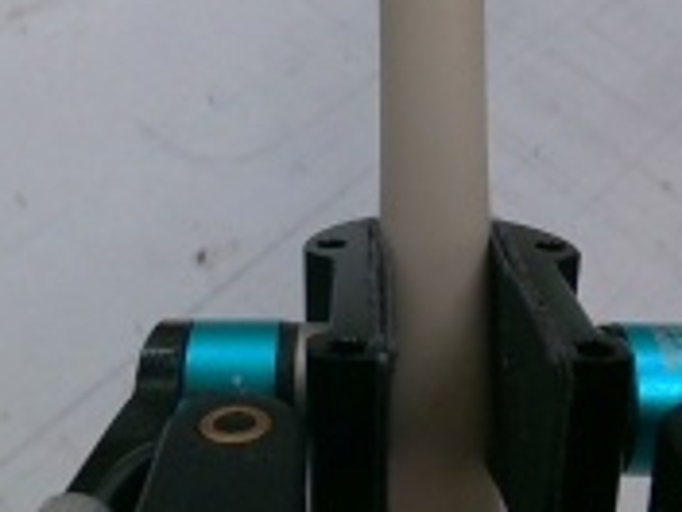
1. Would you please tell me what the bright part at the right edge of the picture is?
It is a shiny teal-blue cylindrical part of the gripper's mechanism.
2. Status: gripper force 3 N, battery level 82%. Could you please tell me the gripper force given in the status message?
It is 3 N.
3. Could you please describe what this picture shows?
A black robotic gripper with teal-blue cylindrical parts holds a pale beige, rod-like object above a light, marked surface.
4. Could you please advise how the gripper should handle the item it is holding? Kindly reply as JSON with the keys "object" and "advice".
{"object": "pale beige rod-like item", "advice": "Keep it centred between the jaws and grip it firmly but gently so that it does not slip or twist."}
5. What is the distance between the camera and the point located at (432,176), in cm?
9.2
6. What's the z-distance of point (559,195) from the camera, in cm?
25.3
